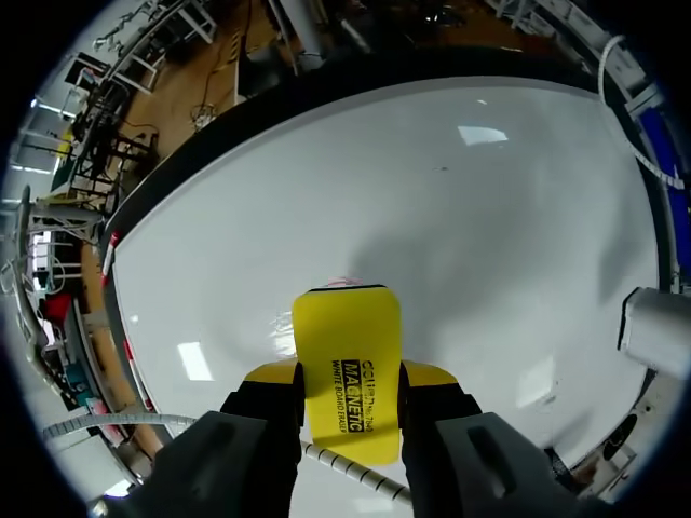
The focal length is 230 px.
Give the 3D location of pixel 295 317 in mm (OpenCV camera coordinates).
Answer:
(-24, 23, 94)

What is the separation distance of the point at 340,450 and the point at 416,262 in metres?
0.13

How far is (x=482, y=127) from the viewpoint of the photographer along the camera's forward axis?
144mm

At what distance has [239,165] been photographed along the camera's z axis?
0.591 feet

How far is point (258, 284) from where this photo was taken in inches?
6.98

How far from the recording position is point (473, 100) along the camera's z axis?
0.472ft

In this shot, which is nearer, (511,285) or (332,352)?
(332,352)

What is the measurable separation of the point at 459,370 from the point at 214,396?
25.3 cm

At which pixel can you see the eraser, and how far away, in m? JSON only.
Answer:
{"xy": [346, 362], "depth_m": 0.092}

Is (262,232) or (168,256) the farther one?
(168,256)

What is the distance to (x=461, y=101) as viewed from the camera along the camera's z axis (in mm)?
146

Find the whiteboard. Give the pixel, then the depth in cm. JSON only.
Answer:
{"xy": [454, 216], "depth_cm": 15.1}

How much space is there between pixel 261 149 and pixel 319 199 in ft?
0.26

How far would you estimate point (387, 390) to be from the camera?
0.293 feet

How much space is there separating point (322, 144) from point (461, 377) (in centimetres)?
22.0

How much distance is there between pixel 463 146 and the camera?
0.15 m

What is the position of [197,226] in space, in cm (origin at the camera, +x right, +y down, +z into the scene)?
(-15.5, -3.8, 18.9)

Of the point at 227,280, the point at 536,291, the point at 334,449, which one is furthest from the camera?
the point at 227,280

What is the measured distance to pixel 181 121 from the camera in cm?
110.3
